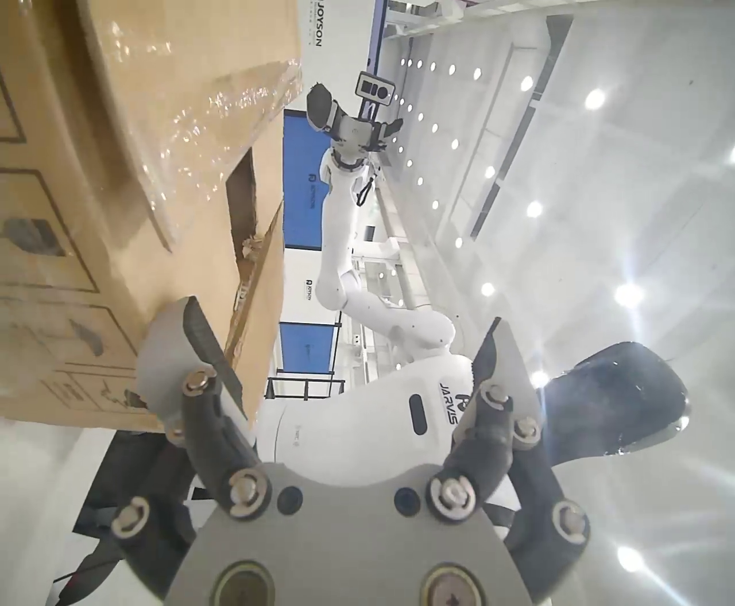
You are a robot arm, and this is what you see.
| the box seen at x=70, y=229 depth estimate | 60 millimetres |
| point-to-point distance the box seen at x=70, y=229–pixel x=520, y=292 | 6048 millimetres |
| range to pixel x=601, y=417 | 414 millimetres |
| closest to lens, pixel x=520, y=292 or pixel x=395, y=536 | pixel x=395, y=536 |
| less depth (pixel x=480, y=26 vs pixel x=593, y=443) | pixel x=593, y=443 |
